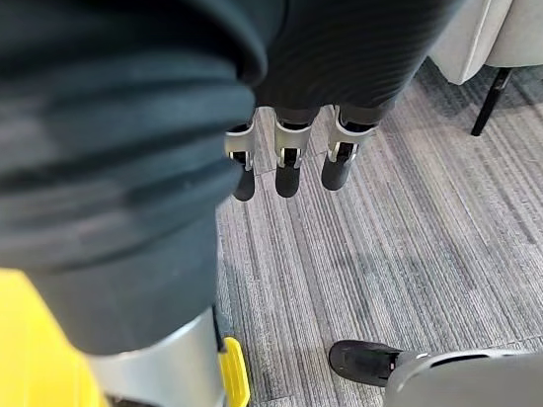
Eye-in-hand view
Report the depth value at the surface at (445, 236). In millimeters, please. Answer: About 559 mm.
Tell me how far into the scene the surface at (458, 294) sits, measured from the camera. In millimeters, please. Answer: About 519 mm.
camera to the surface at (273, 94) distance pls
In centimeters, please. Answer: About 7.7 cm.
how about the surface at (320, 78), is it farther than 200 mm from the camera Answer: No.
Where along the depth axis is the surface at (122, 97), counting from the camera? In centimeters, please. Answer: About 4.0 cm.
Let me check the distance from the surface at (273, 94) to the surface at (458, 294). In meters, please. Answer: About 0.579 m.
